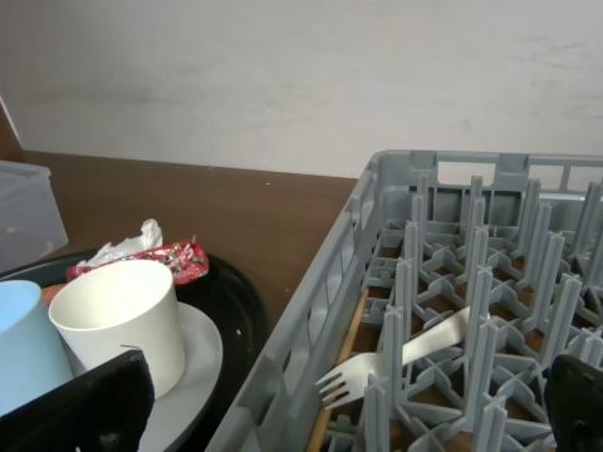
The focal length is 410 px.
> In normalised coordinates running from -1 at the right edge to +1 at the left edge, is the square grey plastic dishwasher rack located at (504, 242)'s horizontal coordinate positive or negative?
negative
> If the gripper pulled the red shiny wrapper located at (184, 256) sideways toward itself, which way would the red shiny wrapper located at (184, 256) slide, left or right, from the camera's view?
right
